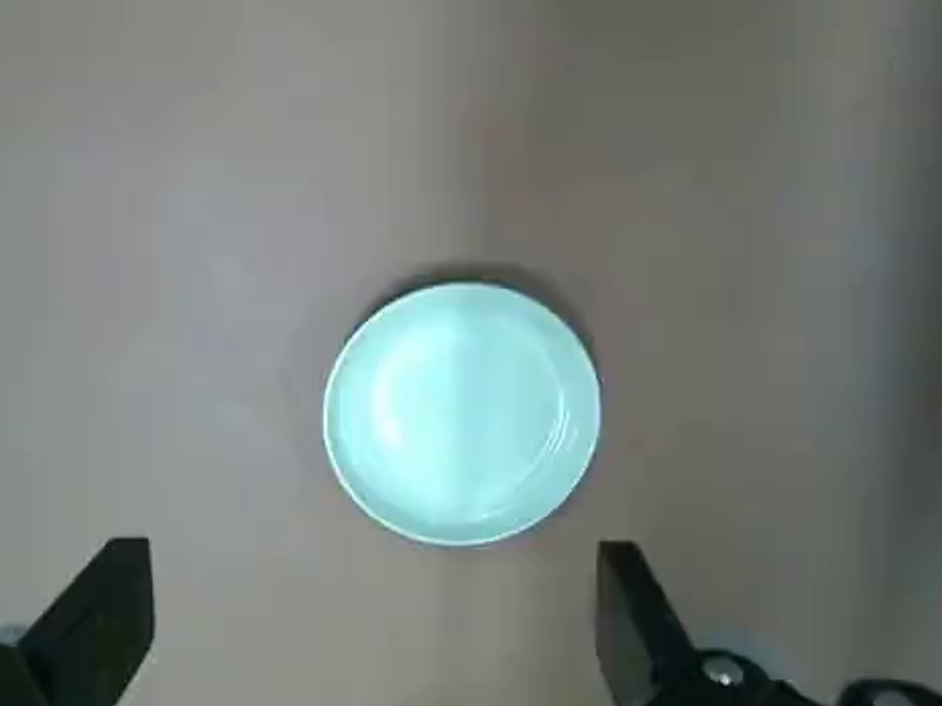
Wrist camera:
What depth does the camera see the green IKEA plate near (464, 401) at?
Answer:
Around 0.587m.
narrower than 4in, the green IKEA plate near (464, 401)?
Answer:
No.
